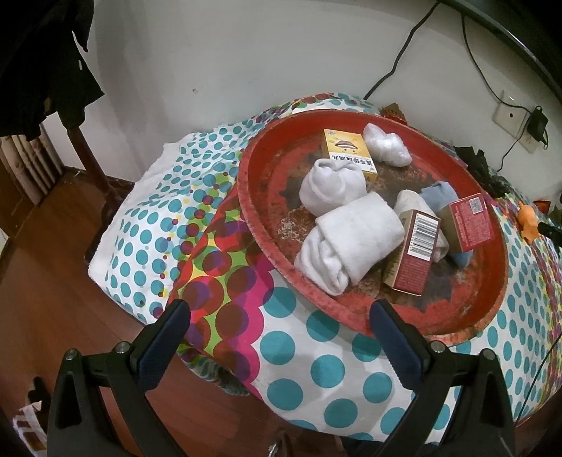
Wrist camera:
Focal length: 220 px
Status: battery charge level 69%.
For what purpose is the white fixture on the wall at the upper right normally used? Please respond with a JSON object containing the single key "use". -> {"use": "supplying electrical power to plugged-in devices"}
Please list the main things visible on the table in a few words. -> Dotted tablecloth, round red tray, small boxes, rolled white cloth items.
Say whether the red tray seen at [253, 211] is located less than 5 inches from the camera that shot this. -> no
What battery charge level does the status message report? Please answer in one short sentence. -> The reported battery charge level is 69%.
Estimate how far the yellow box seen at [348, 151] lies from the red tray seen at [253, 211] in the physical scene. In inches, please. Answer in a sentence. -> As the crow flies, the red tray seen at [253, 211] to the yellow box seen at [348, 151] is 5.4 inches.
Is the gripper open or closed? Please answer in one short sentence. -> The gripper is open.
